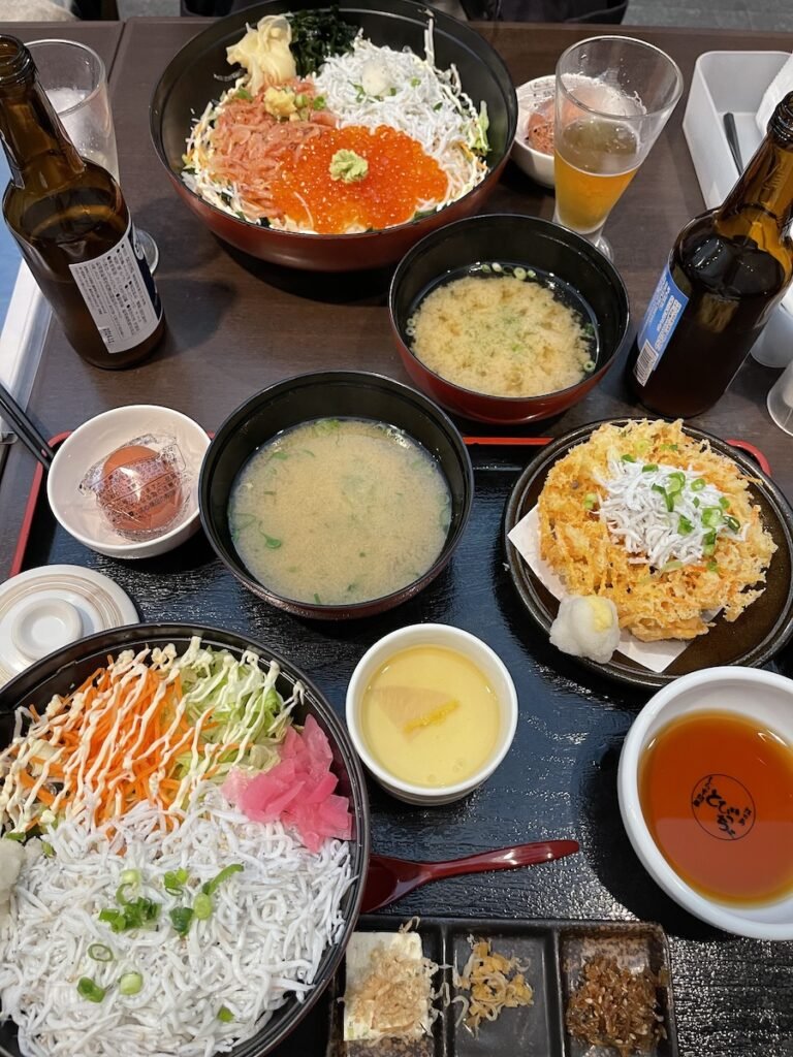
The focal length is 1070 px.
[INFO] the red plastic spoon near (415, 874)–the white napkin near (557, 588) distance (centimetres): 13.5
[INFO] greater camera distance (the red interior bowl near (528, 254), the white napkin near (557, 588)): red interior bowl
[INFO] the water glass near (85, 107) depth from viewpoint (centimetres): 52.2
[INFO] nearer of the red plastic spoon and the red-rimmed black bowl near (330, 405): red plastic spoon
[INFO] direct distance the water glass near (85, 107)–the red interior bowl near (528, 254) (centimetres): 23.2
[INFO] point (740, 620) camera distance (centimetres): 46.6
